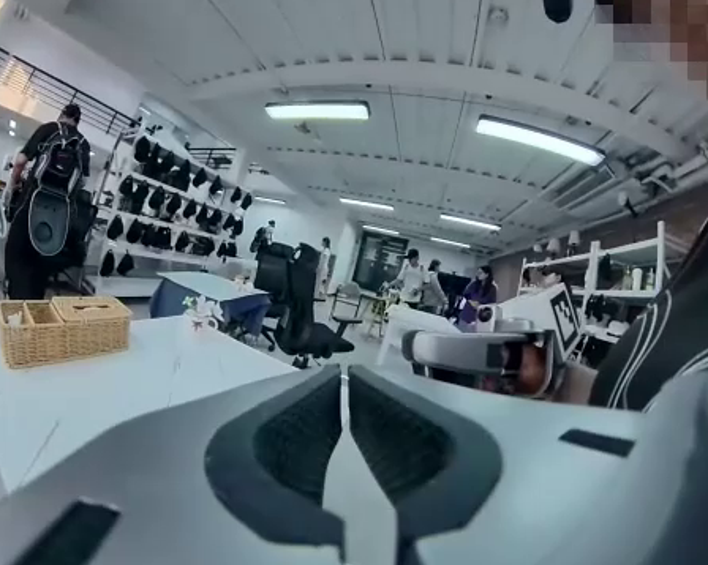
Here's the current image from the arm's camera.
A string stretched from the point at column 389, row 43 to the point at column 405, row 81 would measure 0.4 metres.
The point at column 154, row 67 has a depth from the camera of 1.6 metres.
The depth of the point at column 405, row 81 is 1.6 metres.
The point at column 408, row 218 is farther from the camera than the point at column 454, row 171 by 1.5 metres.
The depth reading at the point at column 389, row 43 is 1.4 metres.
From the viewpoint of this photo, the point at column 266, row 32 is 1.4 metres away.
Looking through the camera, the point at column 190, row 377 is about 0.5 metres away.
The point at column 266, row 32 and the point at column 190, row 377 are 2.7 metres apart.
